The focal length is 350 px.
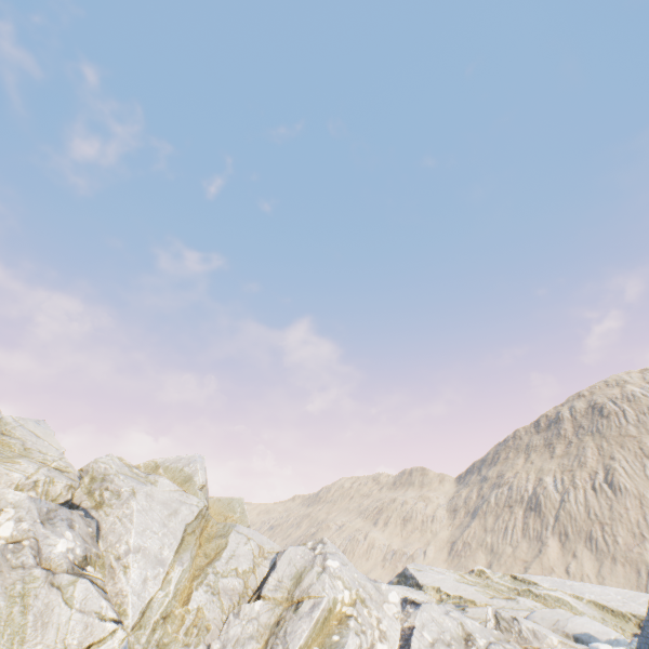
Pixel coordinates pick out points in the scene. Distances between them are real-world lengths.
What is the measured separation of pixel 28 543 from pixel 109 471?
218 inches

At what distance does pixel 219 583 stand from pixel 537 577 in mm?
24477

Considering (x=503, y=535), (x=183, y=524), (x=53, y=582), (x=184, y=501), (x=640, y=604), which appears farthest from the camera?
(x=503, y=535)

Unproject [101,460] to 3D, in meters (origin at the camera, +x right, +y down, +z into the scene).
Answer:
(-13.22, 8.00, 20.49)

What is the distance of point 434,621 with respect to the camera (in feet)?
56.7

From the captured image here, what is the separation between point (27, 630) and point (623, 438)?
91.8 metres

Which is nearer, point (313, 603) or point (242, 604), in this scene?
point (313, 603)

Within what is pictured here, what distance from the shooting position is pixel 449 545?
7323 cm

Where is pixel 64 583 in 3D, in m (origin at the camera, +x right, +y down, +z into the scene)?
(-10.31, 10.24, 13.80)

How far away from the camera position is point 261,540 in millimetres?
21511

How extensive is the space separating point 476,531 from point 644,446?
116 feet

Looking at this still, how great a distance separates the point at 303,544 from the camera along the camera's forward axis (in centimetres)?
2101

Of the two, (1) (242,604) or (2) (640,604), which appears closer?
(1) (242,604)

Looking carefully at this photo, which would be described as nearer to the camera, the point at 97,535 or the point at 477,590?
the point at 97,535

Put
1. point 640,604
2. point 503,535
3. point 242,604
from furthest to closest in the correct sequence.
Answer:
point 503,535 → point 640,604 → point 242,604

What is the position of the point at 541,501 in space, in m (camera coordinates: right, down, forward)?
(41.24, 33.60, 66.82)

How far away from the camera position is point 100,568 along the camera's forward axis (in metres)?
15.4

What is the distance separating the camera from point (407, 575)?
2836 cm

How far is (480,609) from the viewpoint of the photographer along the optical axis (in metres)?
23.2

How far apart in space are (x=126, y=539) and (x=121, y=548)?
42 cm

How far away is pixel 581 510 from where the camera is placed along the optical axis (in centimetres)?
6021

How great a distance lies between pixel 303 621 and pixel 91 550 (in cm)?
998

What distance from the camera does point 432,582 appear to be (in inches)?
1048
